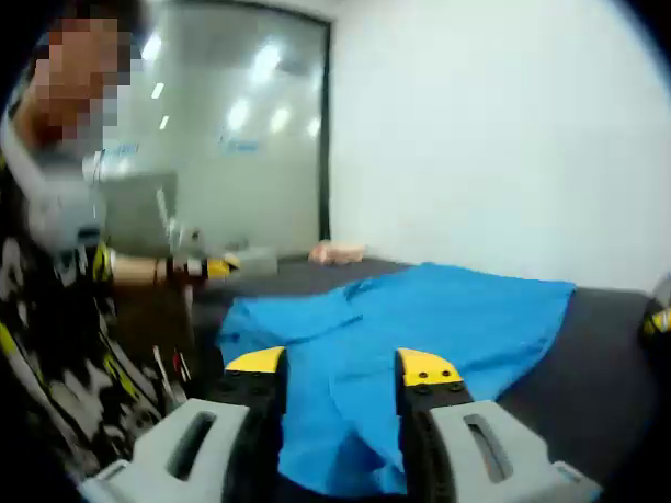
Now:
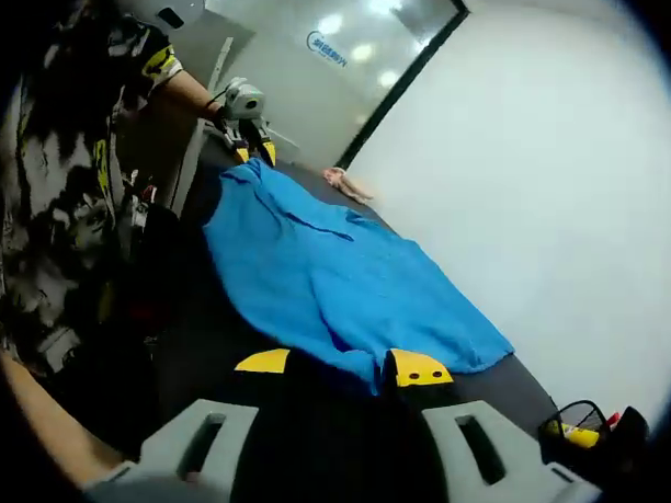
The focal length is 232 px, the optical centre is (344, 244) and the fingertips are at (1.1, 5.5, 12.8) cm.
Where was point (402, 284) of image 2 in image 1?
[429, 317]
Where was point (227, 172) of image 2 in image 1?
[221, 332]
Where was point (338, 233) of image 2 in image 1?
[344, 323]
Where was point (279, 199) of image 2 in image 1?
[276, 331]
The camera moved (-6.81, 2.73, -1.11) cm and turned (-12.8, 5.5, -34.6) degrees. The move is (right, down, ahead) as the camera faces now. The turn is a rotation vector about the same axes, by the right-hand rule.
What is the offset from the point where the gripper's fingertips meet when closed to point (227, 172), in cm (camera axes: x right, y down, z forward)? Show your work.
In image 1: (221, 332)
Lens distortion: too large to triangulate
Depth ≈ 26.9 cm
Right of the camera ≈ -15.5 cm
Down from the camera ≈ -9.5 cm
From the fingertips = (right, down, depth) − fingertips = (-15.5, -9.5, 26.9) − (1.1, 5.5, 12.8) = (-16.6, -15.0, 14.1) cm
Between the fingers? no
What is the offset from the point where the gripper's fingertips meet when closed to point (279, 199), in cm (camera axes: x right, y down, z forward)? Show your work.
In image 1: (276, 331)
Lens distortion: too large to triangulate
Depth ≈ 31.7 cm
Right of the camera ≈ -9.3 cm
Down from the camera ≈ -6.3 cm
From the fingertips = (right, down, depth) − fingertips = (-9.3, -6.3, 31.7) − (1.1, 5.5, 12.8) = (-10.4, -11.8, 18.9) cm
Between the fingers? no
